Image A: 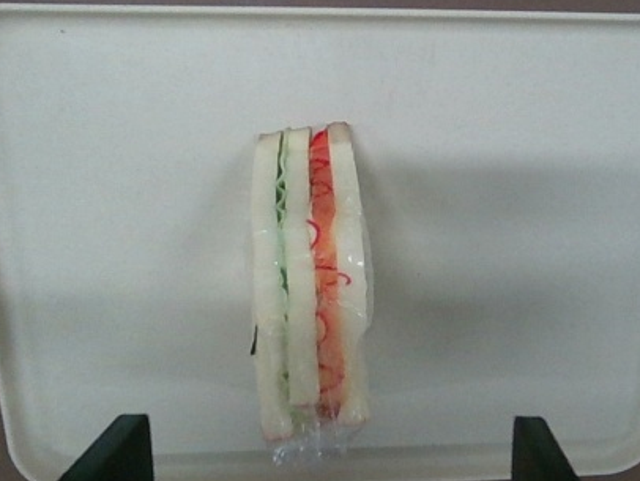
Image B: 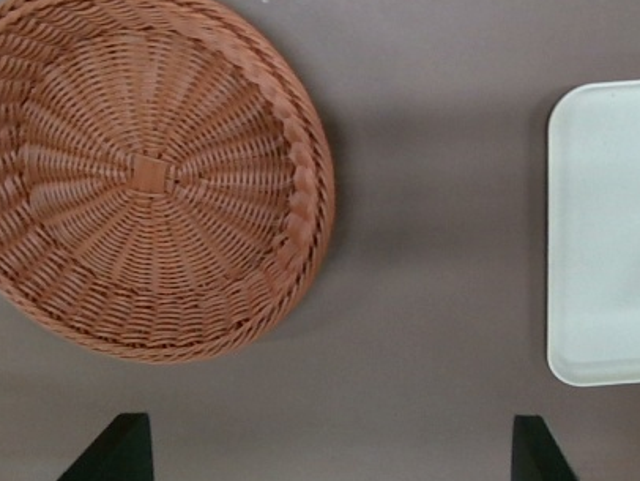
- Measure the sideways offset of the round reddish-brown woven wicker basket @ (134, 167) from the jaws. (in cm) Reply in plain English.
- Estimate: 18.2 centimetres to the left.
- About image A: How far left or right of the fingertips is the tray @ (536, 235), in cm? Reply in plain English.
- Should be 9.7 centimetres to the right.
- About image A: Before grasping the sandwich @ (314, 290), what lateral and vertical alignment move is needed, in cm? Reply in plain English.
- The offset is 1.6 centimetres to the left and 0.9 centimetres up.
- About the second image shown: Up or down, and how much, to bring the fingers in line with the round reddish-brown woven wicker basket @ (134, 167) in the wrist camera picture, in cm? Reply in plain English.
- Go 4.5 centimetres up.
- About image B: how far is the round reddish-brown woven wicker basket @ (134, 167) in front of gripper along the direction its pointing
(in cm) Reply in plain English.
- Looks like 33.2 centimetres.
